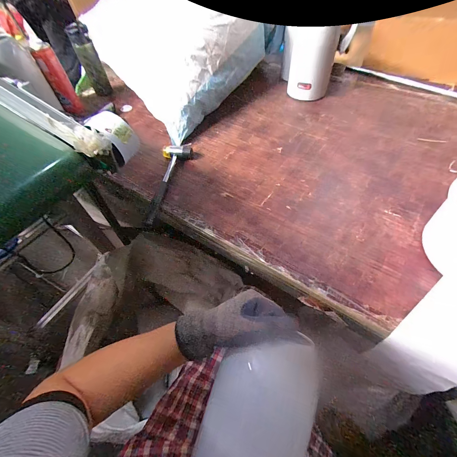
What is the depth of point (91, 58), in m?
0.852
